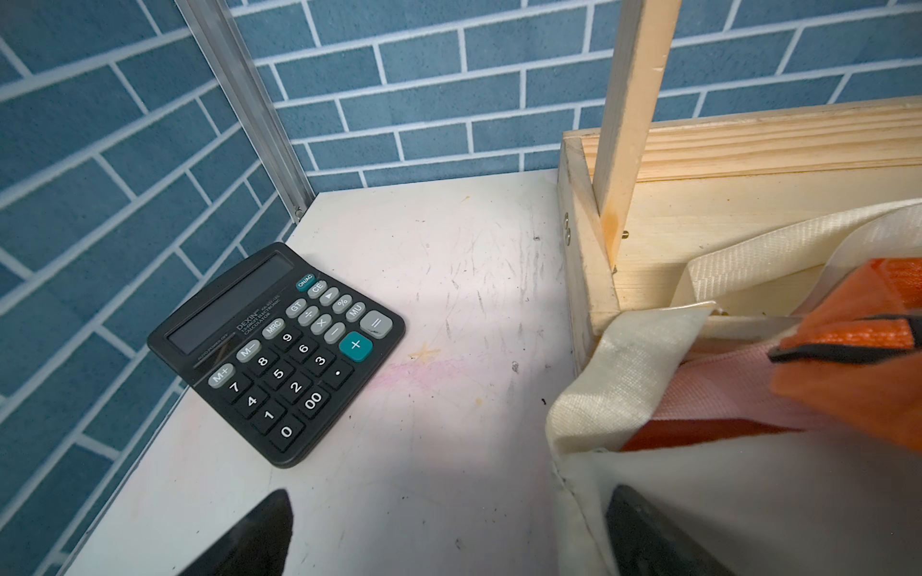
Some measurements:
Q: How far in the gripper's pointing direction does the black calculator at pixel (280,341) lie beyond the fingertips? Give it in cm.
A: 12.9 centimeters
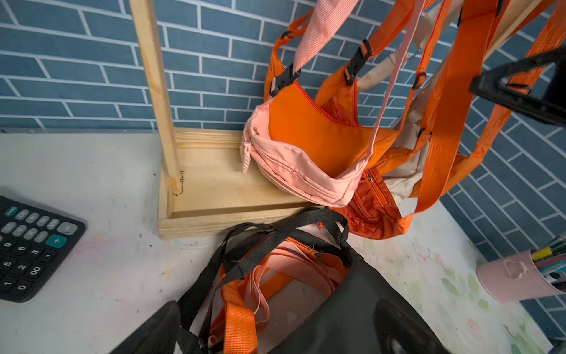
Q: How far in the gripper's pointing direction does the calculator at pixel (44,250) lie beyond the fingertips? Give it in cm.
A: 16.6 centimeters
